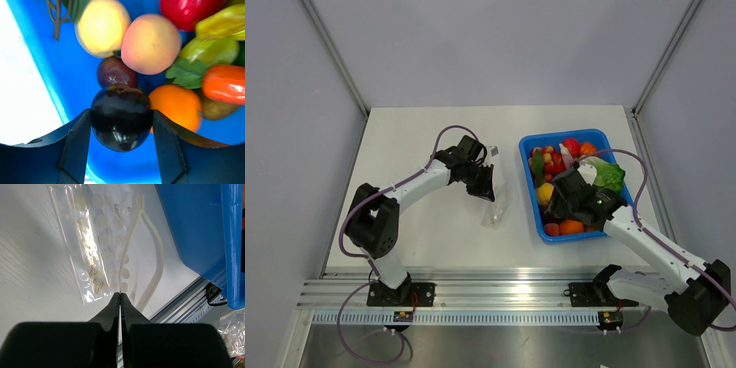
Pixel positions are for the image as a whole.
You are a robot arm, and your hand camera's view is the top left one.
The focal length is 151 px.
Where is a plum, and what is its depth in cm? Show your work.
Pixel: (121, 122)
Edges: (90, 110), (150, 129)
Size in the image = sqrt((150 - 90)**2 + (129 - 110)**2) = 63 px
True size ~ 5.6 cm
Depth = focal length * true size / size in the image = 151 * 5.6 / 63 = 13.4 cm
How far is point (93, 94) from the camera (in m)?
0.218
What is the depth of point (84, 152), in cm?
11.4
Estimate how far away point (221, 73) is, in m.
0.168
